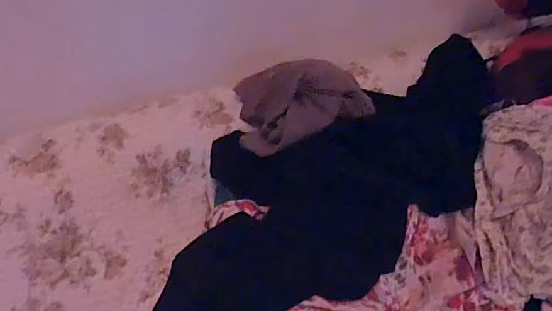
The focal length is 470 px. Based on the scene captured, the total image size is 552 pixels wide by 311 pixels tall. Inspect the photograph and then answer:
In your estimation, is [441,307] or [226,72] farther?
[226,72]

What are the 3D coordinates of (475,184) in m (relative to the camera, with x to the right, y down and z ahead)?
(0.316, 0.046, 0.745)

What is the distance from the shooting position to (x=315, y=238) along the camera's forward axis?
2.310 ft

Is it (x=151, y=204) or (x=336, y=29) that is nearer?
(x=151, y=204)

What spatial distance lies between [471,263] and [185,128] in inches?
18.98

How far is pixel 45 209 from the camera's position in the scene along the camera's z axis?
696 mm

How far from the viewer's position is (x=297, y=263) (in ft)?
2.28

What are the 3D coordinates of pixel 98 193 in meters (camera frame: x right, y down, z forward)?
(-0.270, 0.058, 0.717)

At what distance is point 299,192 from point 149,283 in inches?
11.12

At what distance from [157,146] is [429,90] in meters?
0.51

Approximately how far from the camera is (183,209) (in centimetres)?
77.4

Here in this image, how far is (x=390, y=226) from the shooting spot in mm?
687

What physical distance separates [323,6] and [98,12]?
0.48 metres

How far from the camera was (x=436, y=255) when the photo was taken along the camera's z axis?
0.71 m

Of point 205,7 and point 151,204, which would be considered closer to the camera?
point 151,204

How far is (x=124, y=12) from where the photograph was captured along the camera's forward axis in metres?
0.91

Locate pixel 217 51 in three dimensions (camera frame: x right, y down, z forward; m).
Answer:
(-0.128, -0.228, 1.037)

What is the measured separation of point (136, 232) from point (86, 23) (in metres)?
0.41

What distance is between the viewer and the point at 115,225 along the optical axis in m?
0.73

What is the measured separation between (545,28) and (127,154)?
874 millimetres

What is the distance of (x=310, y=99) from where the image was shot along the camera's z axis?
2.310 feet

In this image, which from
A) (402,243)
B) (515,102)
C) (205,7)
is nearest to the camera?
(402,243)

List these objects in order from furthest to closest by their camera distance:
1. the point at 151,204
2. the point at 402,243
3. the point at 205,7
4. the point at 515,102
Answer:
1. the point at 205,7
2. the point at 515,102
3. the point at 151,204
4. the point at 402,243
